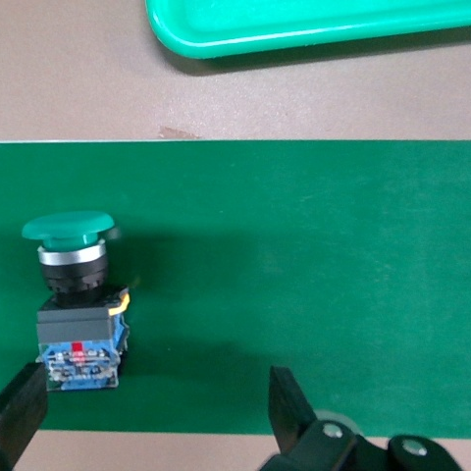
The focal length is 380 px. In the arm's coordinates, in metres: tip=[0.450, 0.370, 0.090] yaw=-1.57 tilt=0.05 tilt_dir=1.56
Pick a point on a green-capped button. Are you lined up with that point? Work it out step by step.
Green-capped button: at (62, 231)
Going straight down, the gripper lands at: (165, 352)
Gap right in the picture ≈ -0.039 m
Gap up in the picture ≈ 0.064 m
Picture right, in the arm's axes = (cos(yaw), sin(yaw)) = (cos(-1.57), sin(-1.57)) = (0.001, -1.000)
Picture up, in the arm's axes = (-sin(yaw), cos(yaw)) = (1.000, 0.001)
Move = gap right · picture right + gap up · picture up = -0.039 · (0.001, -1.000) + 0.064 · (1.000, 0.001) = (0.064, 0.039) m
Target = tip + move = (0.450, 0.370) + (0.064, 0.039) = (0.514, 0.409) m
Distance to move = √(0.064² + 0.039²) = 0.075 m
Lined up (within 0.02 m)? 0.075 ≥ 0.02, so no
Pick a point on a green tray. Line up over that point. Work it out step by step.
Green tray: at (197, 28)
Going straight down, the gripper lands at: (165, 352)
Gap right in the picture ≈ 0.016 m
Gap up in the picture ≈ 0.178 m
Picture right, in the arm's axes = (cos(yaw), sin(yaw)) = (cos(-1.57), sin(-1.57)) = (0.001, -1.000)
Picture up, in the arm's axes = (-sin(yaw), cos(yaw)) = (1.000, 0.001)
Move = gap right · picture right + gap up · picture up = 0.016 · (0.001, -1.000) + 0.178 · (1.000, 0.001) = (0.178, -0.016) m
Target = tip + move = (0.450, 0.370) + (0.178, -0.016) = (0.628, 0.354) m
Distance to move = √(0.178² + (-0.016)²) = 0.179 m
Lined up to begin with (within 0.02 m)? 0.179 ≥ 0.02, so no
